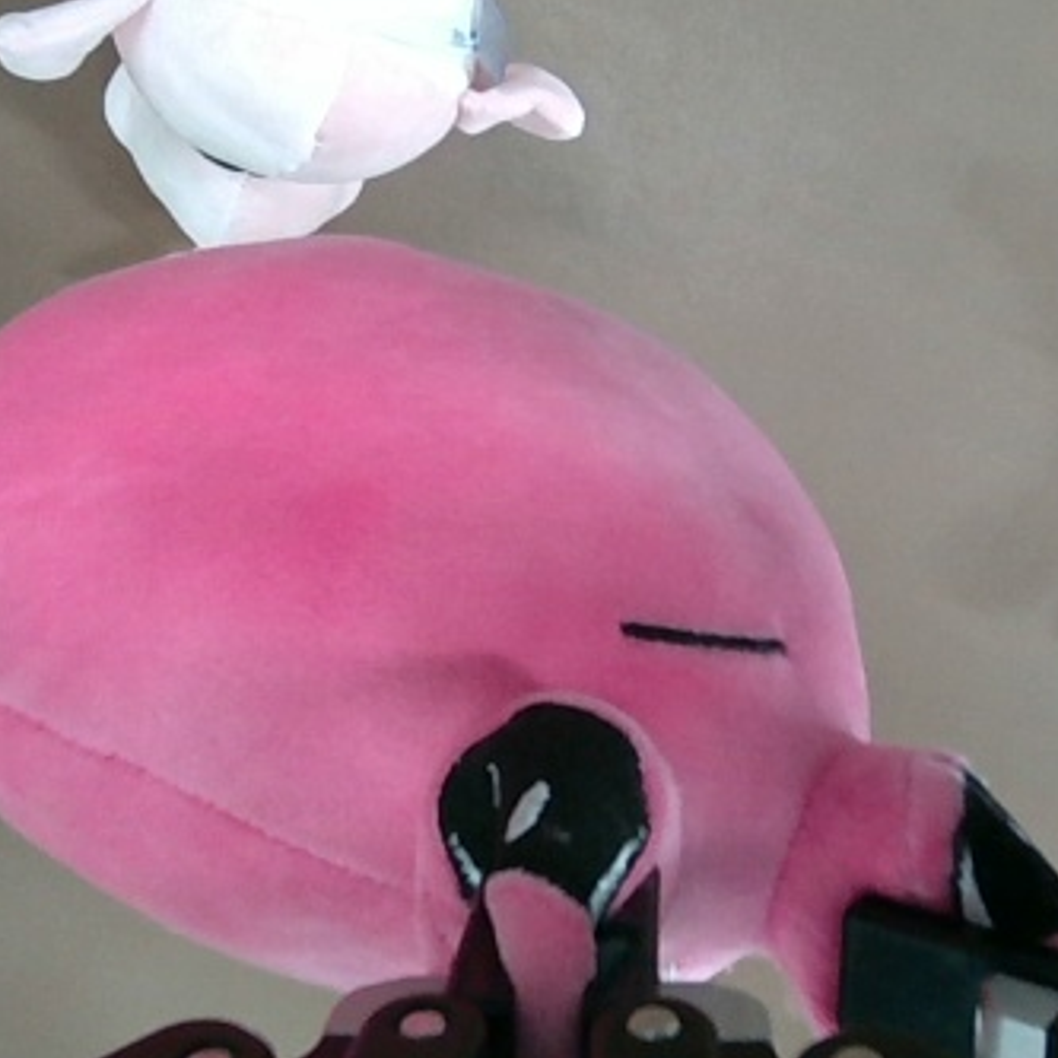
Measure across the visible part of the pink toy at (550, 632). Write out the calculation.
Real size ≈ 12.8 cm
Endpoints: (139, 905), (791, 474)
Size in pixels = √((791 - 139)² + (905 - 474)²) = 782 px
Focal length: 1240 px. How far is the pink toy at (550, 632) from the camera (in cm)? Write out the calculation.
Depth = focal length × real size / size in pixels = 1240 × 12.8 / 782 = 20.3 cm
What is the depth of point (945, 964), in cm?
18.0
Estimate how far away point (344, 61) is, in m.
0.33
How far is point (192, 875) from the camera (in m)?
0.18
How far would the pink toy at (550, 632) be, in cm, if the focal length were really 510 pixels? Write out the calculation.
Depth = focal length × real size / size in pixels = 510 × 12.8 / 782 = 8.3 cm
